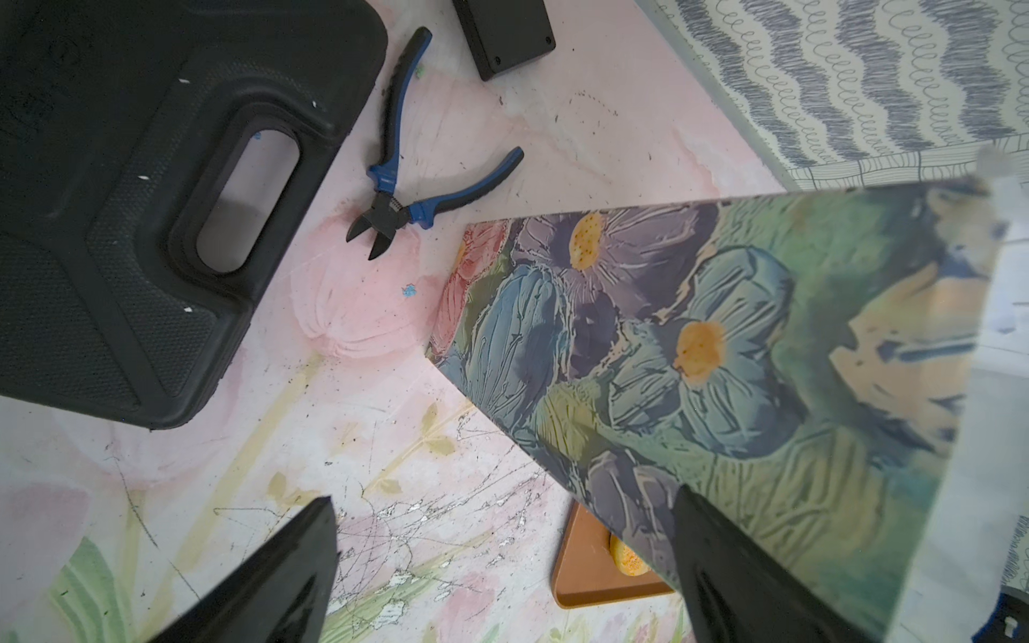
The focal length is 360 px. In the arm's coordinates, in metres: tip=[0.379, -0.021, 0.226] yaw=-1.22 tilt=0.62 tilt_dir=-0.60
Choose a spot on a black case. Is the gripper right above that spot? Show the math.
Black case: at (141, 88)
Where the gripper would land: (369, 354)
Offset right in the picture: about -0.096 m
Offset up in the picture: about 0.132 m
Picture right, in the arm's axes = (cos(yaw), sin(yaw)) = (cos(-1.22), sin(-1.22)) = (0.344, -0.939)
Picture up, in the arm's axes = (-sin(yaw), cos(yaw)) = (0.939, 0.344)
Move = offset right * picture right + offset up * picture up = -0.096 * (0.344, -0.939) + 0.132 * (0.939, 0.344) = (0.091, 0.136) m
New position = tip + move = (0.379, -0.021) + (0.091, 0.136) = (0.470, 0.115) m
Distance to move = sqrt(0.091^2 + 0.136^2) = 0.164 m
Lined up (within 0.02 m)? 0.164 >= 0.02, so no
